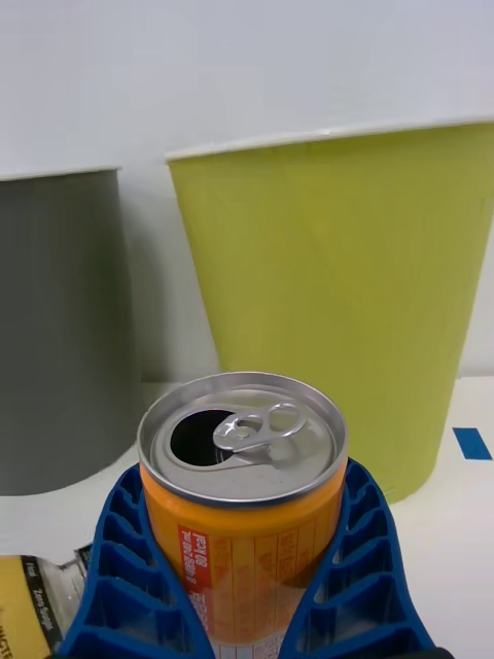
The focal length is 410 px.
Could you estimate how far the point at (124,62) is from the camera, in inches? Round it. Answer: 13 in
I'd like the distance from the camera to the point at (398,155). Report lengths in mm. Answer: 167 mm
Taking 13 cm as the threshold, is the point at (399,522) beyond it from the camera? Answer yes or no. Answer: Yes
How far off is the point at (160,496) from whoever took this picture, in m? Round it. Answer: 0.10 m
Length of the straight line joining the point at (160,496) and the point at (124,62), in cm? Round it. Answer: 37 cm
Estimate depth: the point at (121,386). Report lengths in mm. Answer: 342 mm
